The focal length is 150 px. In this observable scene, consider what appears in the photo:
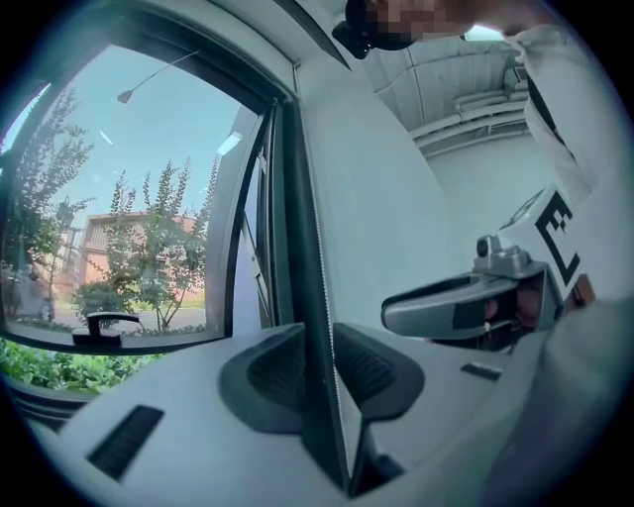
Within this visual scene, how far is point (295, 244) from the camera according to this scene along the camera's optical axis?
0.279m

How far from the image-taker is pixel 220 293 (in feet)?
1.101

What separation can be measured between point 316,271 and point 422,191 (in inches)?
8.58

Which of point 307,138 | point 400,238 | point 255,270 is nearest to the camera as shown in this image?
point 400,238

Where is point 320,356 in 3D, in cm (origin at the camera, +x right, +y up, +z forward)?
(0.4, -17.4, 21.7)

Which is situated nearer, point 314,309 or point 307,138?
point 314,309

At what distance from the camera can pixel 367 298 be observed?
0.740ft

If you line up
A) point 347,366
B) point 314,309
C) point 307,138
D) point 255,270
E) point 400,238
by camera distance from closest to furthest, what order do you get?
point 347,366 → point 400,238 → point 314,309 → point 255,270 → point 307,138

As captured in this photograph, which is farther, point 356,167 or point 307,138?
point 307,138

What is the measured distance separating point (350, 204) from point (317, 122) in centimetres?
31.5

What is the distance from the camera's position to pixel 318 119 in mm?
358

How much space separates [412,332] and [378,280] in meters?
0.128

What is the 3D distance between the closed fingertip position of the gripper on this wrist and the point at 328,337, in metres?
0.158

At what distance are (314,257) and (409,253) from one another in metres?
0.157

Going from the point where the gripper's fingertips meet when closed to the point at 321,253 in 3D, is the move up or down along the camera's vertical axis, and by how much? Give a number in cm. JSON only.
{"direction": "up", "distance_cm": 5.1}

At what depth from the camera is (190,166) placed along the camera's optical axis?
276 millimetres

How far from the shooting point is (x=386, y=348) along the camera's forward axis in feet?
0.218

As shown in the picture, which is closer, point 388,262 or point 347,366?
point 347,366

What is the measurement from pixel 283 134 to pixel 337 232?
0.347 metres

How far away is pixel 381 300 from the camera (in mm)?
211

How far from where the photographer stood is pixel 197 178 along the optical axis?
295 mm

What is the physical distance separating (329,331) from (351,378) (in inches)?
6.60

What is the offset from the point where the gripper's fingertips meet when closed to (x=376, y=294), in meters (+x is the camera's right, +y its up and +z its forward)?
(0.083, -0.013, 0.108)

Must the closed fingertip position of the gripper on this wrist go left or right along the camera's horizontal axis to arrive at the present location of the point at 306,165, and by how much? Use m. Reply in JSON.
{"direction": "left", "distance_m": 0.036}

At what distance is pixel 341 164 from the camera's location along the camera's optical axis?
0.288 meters

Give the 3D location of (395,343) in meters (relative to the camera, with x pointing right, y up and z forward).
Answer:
(0.043, -0.050, 0.069)

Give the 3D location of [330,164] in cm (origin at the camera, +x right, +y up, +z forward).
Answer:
(2.8, 19.5, 30.6)
